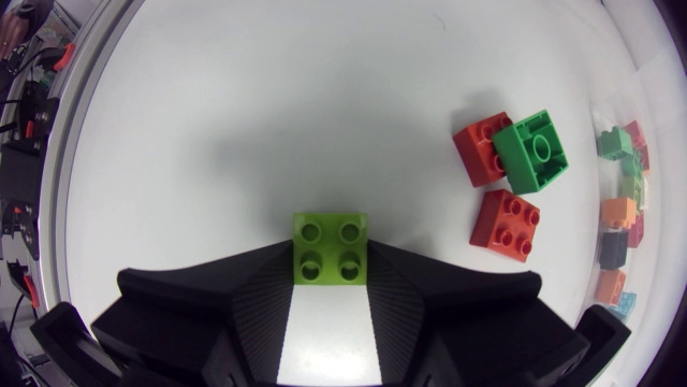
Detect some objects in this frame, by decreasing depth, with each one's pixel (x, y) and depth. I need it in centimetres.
1. red toy brick: [482, 162], 10.5 cm
2. red toy brick: [506, 225], 9.9 cm

